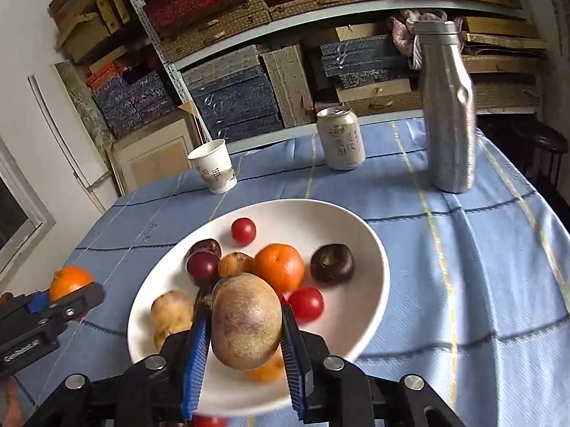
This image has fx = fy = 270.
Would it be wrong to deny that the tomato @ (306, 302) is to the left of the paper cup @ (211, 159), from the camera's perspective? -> No.
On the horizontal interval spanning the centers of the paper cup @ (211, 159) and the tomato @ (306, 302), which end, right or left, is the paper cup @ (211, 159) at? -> Left.
